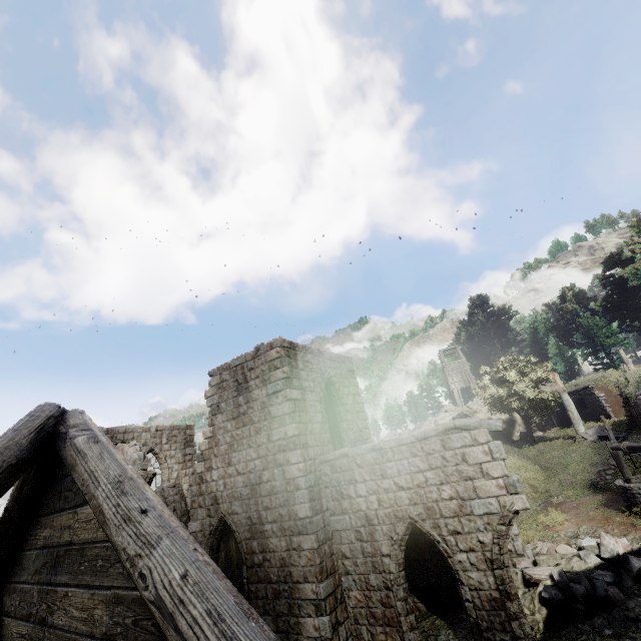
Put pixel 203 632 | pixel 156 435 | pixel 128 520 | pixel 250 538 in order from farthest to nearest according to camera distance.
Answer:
pixel 156 435, pixel 250 538, pixel 128 520, pixel 203 632

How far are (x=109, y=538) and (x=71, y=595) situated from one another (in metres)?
1.33

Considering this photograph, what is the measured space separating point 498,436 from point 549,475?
1680 centimetres

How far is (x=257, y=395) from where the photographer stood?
1248 cm

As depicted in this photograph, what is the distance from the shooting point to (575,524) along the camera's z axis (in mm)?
12094

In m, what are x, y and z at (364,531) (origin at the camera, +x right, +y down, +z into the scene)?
(1.38, 6.70, 10.18)

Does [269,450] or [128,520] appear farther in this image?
[269,450]

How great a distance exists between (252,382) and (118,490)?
394 inches

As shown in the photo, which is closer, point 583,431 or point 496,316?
point 583,431

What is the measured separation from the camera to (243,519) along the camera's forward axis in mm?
11492

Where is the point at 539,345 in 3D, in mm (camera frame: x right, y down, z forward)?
(33927, 3804, 49688)

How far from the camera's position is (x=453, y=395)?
160ft

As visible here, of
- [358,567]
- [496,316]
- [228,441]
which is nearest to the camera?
[358,567]

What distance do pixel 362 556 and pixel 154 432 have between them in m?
15.6

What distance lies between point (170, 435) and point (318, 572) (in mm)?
14995

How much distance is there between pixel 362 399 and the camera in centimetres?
1628

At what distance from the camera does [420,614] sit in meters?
11.5

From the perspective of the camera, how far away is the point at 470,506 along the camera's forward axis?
8.77m

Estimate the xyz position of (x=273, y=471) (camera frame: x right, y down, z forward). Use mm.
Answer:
(-1635, 5291, 11250)

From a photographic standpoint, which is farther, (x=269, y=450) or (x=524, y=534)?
(x=524, y=534)

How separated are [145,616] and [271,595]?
1018cm

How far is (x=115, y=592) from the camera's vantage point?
2707 mm

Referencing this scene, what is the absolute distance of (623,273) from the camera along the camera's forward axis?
2962cm
